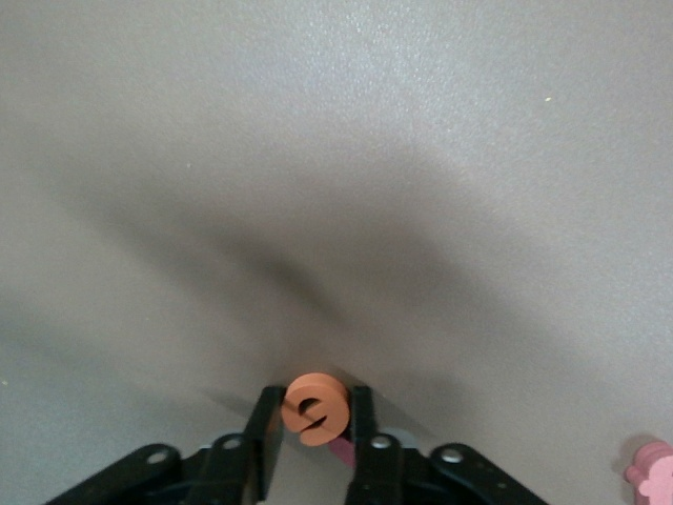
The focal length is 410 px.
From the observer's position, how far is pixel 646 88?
12.2 cm

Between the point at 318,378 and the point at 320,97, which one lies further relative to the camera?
the point at 318,378

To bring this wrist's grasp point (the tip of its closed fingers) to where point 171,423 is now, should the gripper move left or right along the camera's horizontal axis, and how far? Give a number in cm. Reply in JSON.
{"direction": "left", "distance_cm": 5.7}

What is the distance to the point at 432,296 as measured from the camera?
0.143 m

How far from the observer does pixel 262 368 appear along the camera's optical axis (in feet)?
0.503

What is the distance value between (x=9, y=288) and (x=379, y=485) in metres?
0.149

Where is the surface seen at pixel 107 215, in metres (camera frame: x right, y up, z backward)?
(-0.081, 0.015, -0.141)

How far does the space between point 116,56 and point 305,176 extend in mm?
70

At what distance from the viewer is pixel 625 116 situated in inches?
4.90

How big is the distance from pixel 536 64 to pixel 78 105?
0.145 m

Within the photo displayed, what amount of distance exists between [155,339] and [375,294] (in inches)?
3.32

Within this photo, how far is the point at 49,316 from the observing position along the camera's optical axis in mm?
152

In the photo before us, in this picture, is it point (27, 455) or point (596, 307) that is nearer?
point (596, 307)

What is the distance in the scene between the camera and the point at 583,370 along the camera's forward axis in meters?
0.147

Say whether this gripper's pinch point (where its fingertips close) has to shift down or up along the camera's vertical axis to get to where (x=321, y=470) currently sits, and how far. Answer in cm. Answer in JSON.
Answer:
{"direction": "down", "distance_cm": 2.4}

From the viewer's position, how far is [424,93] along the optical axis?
0.413 feet

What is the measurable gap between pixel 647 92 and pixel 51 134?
190 mm

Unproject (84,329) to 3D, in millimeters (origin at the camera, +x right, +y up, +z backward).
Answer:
(-96, -27, -153)

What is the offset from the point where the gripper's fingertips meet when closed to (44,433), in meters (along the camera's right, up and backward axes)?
(-0.111, -0.010, -0.002)

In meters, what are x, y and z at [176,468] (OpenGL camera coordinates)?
(-0.044, -0.058, -0.110)

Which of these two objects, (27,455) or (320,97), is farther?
(27,455)

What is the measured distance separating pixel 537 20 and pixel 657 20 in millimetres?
34

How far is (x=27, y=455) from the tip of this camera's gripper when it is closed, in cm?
12.2

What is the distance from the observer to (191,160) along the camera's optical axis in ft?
0.441

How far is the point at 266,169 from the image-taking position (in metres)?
0.134
